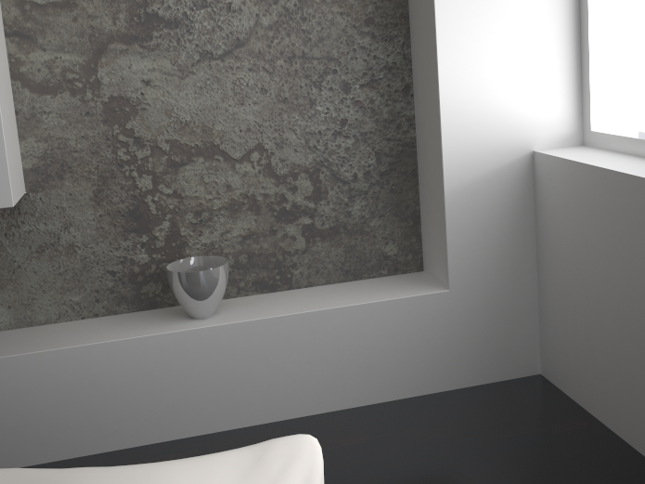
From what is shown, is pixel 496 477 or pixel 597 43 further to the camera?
pixel 597 43

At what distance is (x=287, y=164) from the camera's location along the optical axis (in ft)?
10.1

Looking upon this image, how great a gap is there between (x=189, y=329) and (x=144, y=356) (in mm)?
173

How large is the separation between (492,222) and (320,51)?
90 cm

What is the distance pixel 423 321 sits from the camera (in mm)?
3025

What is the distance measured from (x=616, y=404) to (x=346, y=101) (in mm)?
1420

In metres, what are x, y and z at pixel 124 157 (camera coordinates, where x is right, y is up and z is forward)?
(-0.71, 0.30, 2.94)

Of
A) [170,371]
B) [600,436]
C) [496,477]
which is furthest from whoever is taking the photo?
[170,371]

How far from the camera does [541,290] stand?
10.1 ft

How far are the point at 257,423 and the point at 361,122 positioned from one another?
1.17 meters

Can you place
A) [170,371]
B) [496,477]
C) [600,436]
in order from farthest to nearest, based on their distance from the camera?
[170,371] → [600,436] → [496,477]

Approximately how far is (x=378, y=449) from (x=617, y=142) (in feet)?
4.33

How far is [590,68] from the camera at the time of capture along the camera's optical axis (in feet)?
9.47

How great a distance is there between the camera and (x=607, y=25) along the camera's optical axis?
2867mm

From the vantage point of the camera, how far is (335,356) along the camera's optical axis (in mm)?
2978

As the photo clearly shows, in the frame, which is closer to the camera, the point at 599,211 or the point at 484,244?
the point at 599,211

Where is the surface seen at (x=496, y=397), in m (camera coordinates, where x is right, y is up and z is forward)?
(0.63, -0.56, 3.02)

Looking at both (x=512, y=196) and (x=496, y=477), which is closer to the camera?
(x=496, y=477)

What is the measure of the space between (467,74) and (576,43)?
44cm

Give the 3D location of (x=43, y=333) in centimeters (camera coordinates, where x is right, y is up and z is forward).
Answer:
(-97, -31, 293)

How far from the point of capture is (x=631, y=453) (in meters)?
2.56

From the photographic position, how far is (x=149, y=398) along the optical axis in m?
2.86

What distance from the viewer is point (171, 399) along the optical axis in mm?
2882
